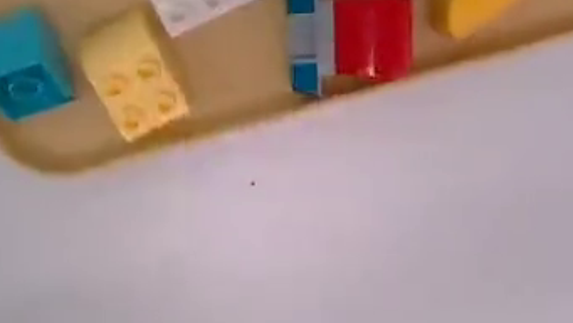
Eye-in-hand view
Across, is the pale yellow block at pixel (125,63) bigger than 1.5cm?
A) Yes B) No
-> A
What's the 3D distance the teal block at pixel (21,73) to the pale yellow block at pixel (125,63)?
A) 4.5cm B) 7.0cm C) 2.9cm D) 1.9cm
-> A
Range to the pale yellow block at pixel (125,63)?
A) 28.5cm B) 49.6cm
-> A
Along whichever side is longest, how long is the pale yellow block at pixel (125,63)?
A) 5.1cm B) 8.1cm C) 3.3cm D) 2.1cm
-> A
